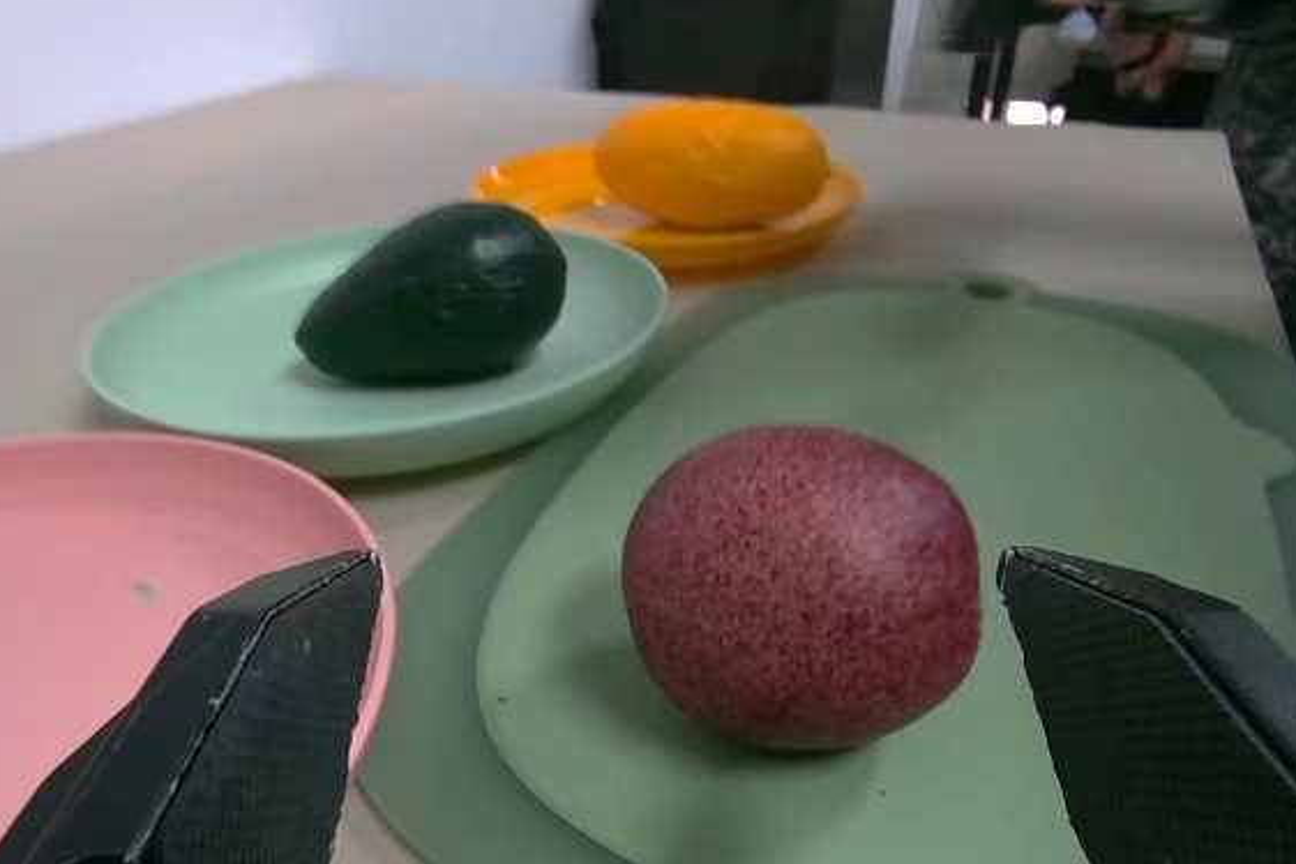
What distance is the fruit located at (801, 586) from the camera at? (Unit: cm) 14.2
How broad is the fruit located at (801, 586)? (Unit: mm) 59
